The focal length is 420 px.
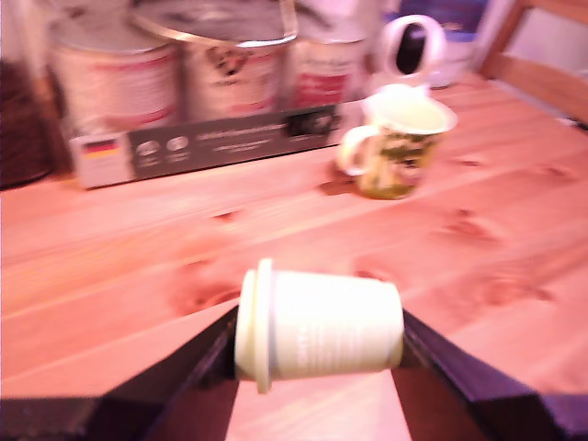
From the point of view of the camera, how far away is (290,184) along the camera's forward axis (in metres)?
0.44

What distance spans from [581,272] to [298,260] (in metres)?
0.27

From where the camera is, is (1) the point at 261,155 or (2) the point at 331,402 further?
(1) the point at 261,155

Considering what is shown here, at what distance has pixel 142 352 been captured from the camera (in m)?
0.27

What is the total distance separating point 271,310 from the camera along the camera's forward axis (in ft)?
0.34

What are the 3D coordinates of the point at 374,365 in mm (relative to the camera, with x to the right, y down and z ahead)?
(21, 38, 110)

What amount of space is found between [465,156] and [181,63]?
365 mm

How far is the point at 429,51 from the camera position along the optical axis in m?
0.50

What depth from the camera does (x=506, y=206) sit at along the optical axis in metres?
0.46

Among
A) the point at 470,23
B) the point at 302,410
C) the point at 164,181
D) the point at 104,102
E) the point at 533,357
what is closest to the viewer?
the point at 302,410

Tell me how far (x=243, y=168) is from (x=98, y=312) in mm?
218

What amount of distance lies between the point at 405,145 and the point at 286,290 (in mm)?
303

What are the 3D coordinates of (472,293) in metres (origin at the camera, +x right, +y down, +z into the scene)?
(0.151, 0.062, 0.353)

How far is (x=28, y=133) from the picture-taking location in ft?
1.21

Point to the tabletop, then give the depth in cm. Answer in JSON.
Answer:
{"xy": [138, 266], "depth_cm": 32.9}

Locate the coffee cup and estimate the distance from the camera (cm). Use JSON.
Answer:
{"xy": [401, 138], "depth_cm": 37.2}

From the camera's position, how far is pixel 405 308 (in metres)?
0.33

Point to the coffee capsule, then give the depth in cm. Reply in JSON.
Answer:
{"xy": [317, 325], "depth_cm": 10.5}

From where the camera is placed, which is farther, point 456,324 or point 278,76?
point 278,76

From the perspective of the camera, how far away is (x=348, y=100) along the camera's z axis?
50.1 centimetres
